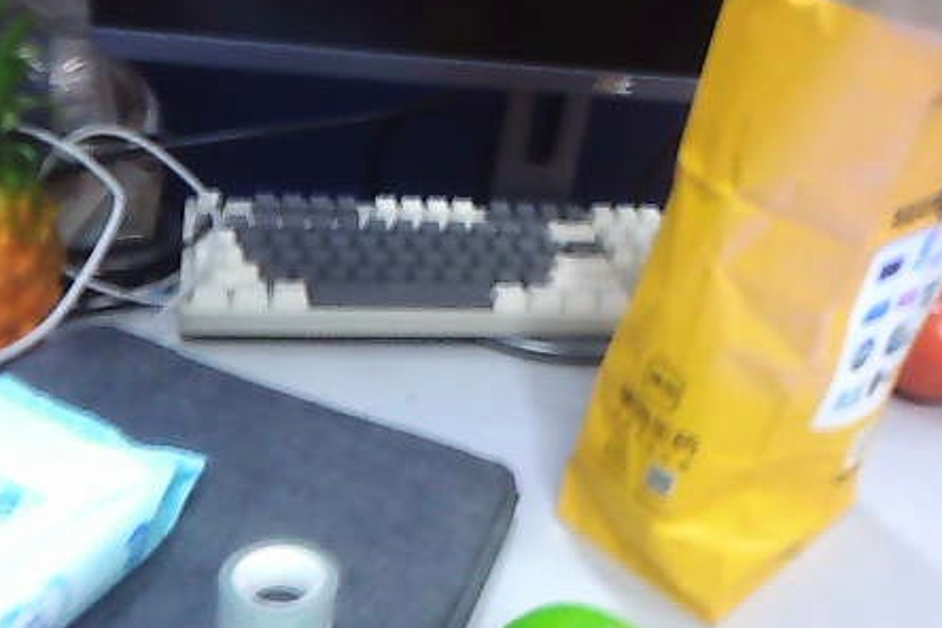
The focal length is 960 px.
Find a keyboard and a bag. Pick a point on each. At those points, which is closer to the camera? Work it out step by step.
Keyboard: at (287, 266), depth: about 62.2 cm
Bag: at (868, 79), depth: about 31.2 cm
Comparison: 31.2 < 62.2
Closer to the camera: bag
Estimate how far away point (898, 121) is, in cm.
31.7
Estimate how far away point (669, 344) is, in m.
0.40
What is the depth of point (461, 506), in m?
0.46
